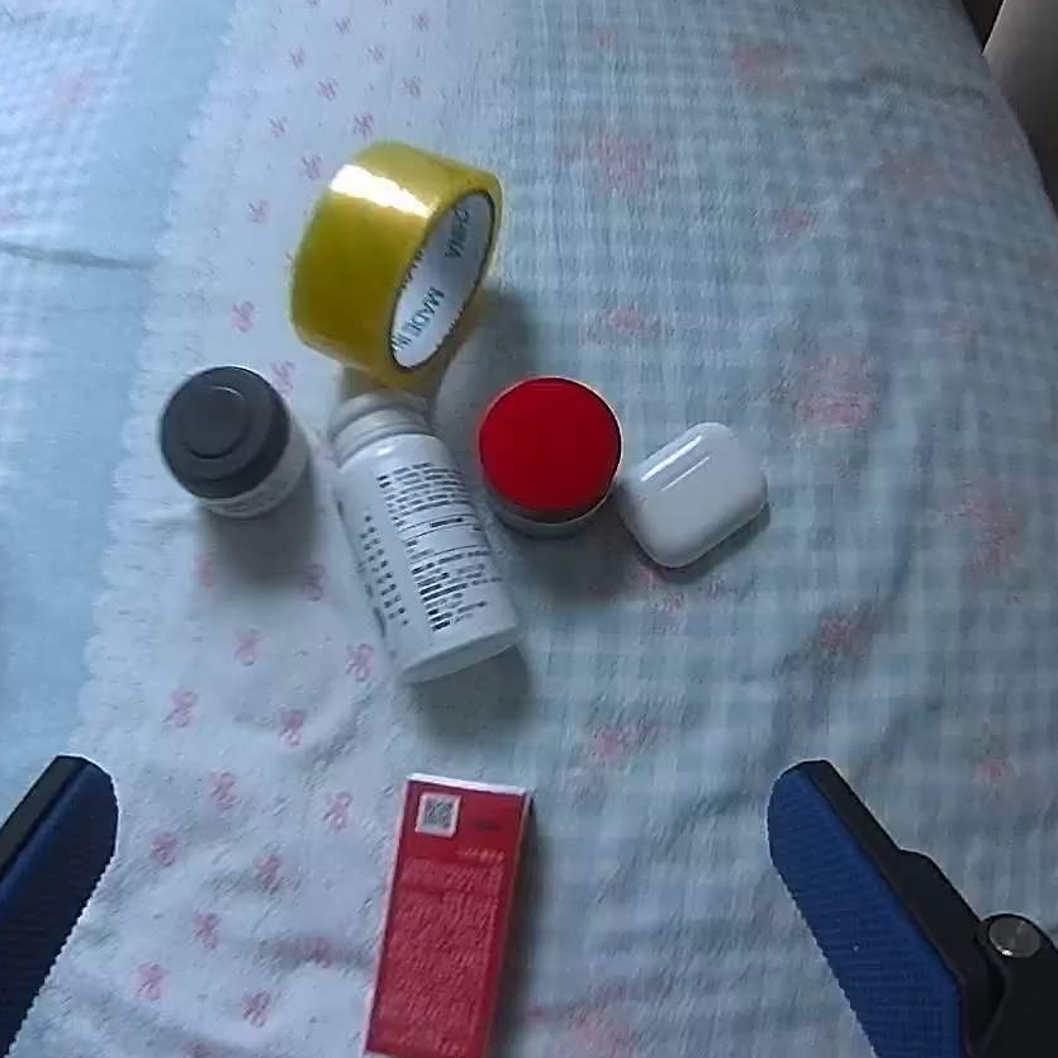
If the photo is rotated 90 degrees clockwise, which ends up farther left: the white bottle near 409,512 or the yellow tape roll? the white bottle
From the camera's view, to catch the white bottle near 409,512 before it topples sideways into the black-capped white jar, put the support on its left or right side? left
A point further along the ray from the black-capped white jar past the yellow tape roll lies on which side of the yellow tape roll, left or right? right
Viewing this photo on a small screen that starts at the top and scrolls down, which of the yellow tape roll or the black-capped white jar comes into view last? the black-capped white jar
